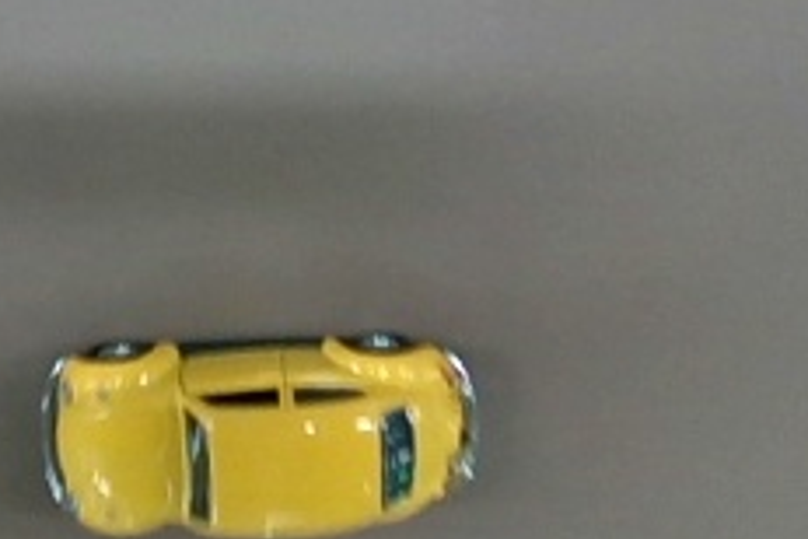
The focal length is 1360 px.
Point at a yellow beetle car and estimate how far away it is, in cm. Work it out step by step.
Position in the image: (267, 439)
Edges: (43, 444), (473, 431)
Size in pixels = sqrt((473 - 43)^2 + (444 - 431)^2) = 430 px
Real size: about 11.3 cm
Depth = focal length * real size / size in pixels = 1360 * 11.3 / 430 = 35.7 cm
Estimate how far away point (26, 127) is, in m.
0.351
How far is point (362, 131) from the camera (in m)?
0.353
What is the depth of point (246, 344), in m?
0.364
